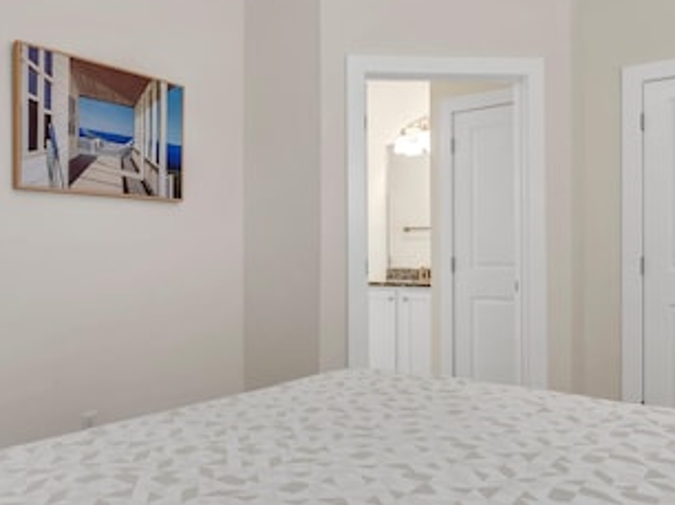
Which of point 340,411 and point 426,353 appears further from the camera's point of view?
point 426,353

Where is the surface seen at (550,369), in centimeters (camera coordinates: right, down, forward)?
(100, 56, 314)

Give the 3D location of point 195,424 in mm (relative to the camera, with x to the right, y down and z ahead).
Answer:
(-320, 380, 1361)

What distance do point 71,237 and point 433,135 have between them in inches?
96.6

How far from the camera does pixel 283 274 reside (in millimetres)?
3115

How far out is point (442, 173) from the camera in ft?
13.2

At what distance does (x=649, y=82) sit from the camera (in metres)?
3.25

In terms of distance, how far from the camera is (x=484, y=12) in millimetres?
3120

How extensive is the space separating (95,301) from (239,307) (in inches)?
34.4

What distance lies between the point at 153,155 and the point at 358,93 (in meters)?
1.02

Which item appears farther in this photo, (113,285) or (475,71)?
(475,71)

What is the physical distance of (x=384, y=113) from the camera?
5.58 metres

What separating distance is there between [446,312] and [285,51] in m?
1.89

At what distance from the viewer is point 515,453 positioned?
122 cm

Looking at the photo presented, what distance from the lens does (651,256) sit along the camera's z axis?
10.7 feet

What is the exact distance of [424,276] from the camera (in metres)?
5.32

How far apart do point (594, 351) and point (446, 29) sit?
1.80 metres

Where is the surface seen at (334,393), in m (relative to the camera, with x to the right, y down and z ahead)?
(-0.02, 0.38, 1.69)

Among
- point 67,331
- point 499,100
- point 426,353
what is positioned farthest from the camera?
point 426,353

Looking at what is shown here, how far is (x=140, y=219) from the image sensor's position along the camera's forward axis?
271 centimetres

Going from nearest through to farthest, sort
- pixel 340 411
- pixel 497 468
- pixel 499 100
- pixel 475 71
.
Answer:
pixel 497 468 < pixel 340 411 < pixel 475 71 < pixel 499 100

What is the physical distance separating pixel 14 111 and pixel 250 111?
1.29 m

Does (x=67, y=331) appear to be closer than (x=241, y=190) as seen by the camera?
Yes
